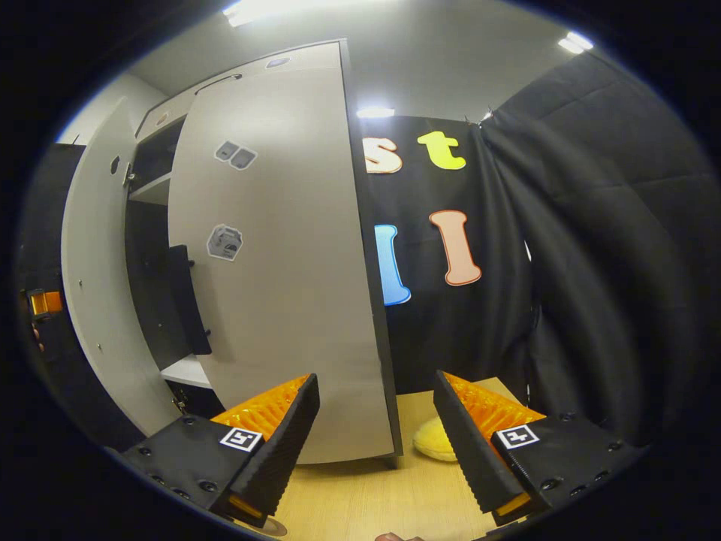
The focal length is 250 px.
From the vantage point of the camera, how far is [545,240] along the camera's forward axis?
0.700 metres

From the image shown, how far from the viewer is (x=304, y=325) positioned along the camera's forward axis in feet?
0.885

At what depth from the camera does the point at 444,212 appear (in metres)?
0.848

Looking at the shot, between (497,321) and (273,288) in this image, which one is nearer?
(273,288)

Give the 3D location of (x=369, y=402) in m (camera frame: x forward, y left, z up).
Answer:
(0.292, -0.011, -0.214)

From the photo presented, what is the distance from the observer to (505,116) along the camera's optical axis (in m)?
0.719

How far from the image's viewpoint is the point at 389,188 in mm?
840

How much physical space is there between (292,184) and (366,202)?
92 millimetres

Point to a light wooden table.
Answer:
[374, 492]

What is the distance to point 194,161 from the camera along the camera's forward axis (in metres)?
0.222

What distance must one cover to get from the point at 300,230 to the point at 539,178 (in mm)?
928

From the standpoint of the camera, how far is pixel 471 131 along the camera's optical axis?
982 millimetres

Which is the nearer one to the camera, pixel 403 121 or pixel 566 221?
pixel 566 221

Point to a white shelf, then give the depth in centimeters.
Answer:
(182, 370), 41.0 centimeters

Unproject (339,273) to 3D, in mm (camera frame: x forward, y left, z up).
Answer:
(273, 25, -4)

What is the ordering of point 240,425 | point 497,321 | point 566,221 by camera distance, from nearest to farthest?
point 240,425 < point 566,221 < point 497,321

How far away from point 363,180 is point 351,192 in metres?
0.023

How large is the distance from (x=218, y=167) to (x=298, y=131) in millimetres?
113

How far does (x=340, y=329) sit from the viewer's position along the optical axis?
10.92 inches
